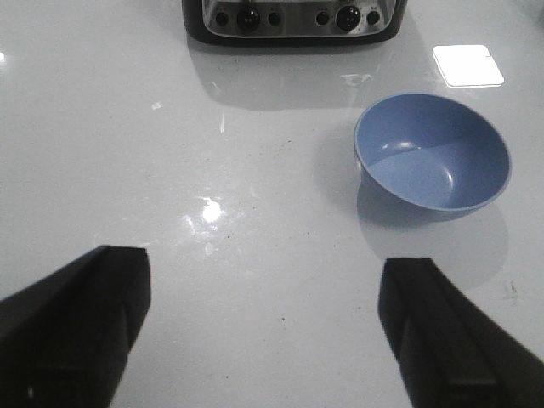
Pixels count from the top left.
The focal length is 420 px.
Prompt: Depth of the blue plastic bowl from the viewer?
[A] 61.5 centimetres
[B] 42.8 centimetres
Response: B

